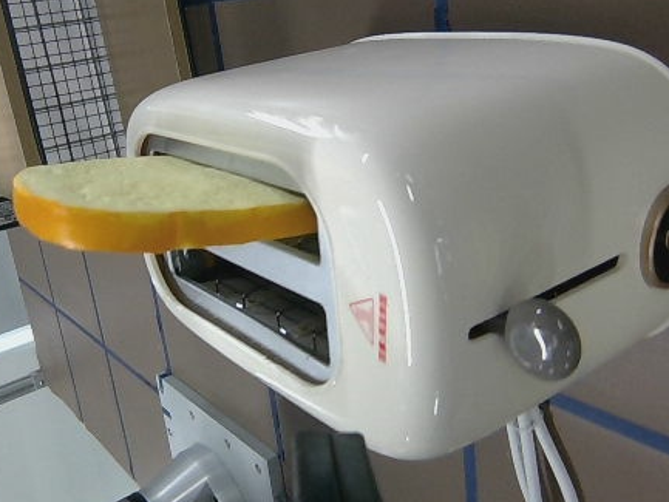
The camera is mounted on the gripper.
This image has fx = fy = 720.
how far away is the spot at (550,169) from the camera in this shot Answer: Maybe 9.5in.
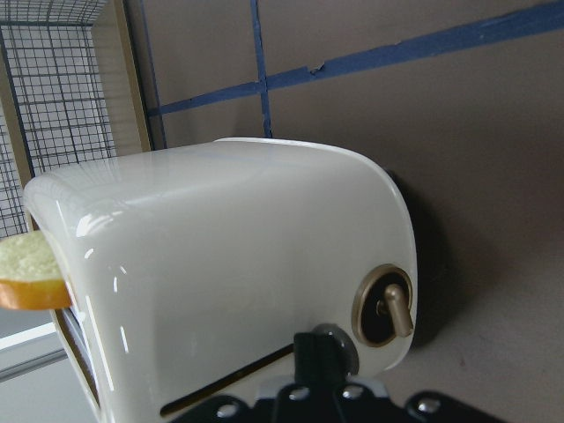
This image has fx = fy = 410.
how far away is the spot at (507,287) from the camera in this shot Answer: Maybe 7.3in.
